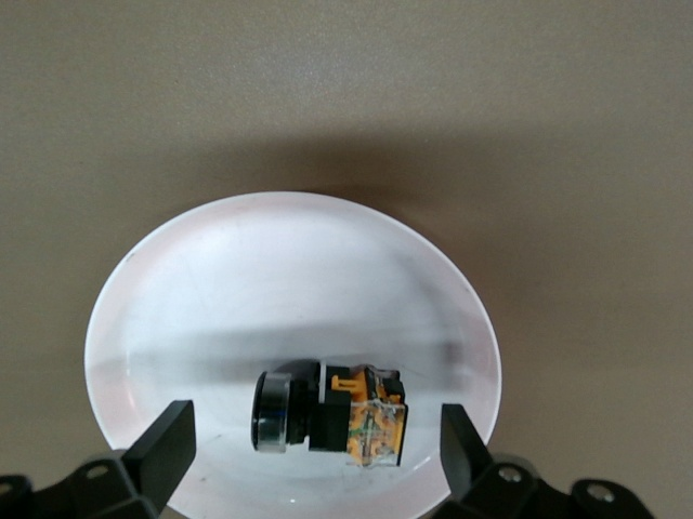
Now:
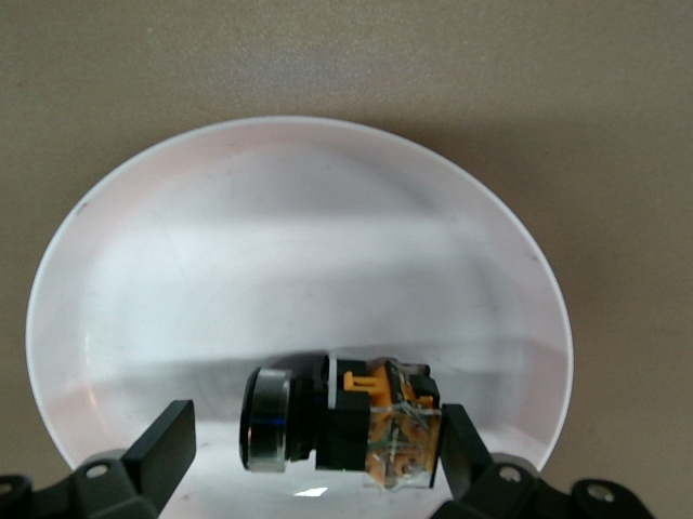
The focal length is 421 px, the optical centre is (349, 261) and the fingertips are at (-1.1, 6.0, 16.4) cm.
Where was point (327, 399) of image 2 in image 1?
[318, 396]
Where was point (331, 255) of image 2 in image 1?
[318, 286]
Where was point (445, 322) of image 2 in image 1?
[407, 336]
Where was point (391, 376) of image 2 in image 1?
[368, 379]
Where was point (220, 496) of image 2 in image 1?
[233, 475]
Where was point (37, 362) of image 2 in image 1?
[91, 369]
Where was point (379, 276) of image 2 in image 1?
[356, 301]
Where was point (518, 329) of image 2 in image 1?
[461, 340]
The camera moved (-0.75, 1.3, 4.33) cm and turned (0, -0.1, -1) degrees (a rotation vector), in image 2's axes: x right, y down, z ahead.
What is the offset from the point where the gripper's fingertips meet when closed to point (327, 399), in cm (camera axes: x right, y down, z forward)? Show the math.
Match in image 1: (318, 396)
Lens distortion: small, but the shift is too small to rely on once the turn is undone
Depth ≈ 13.8 cm
Right of the camera = (x - centre x) × depth / focal length = (327 - 349) × 13.8 / 421 = -0.7 cm
Down from the camera = (y - centre y) × depth / focal length = (399 - 261) × 13.8 / 421 = 4.5 cm
From the fingertips = (right, down, depth) - fingertips = (-0.7, 4.5, 13.8) - (-1.1, 6.0, 16.4) = (0.4, -1.5, -2.6) cm
Would closing now pinch that exact spot? maybe
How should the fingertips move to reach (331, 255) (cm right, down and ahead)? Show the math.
Match in image 1: (318, 286)
Lens distortion: small
Without the rotation = (318, 286) rotated by (0, 0.1, 1) degrees = (318, 285)
Shift in y = 285 - 255 = 30 px
Pixels from centre = 285 - 261 = 24 px
Depth = (focal length × move down - pixels from centre × move ahead) / shift = (421 × 1.3 - 24 × 4.33) / 30 = (547.3 - 103.92) / 30 = 443.38 / 30 = 14.8 cm
Right of the camera = (x - centre x) × depth / focal length = (331 - 349) × 14.8 / 421 = -0.6 cm
Down from the camera = (y - centre y) × depth / focal length = (255 - 261) × 14.8 / 421 = -0.2 cm
From the fingertips = (right, down, depth) - fingertips = (-0.6, -0.2, 14.8) - (-1.1, 6.0, 16.4) = (0.5, -6.2, -1.6) cm
Would closing now pinch that exact spot? no
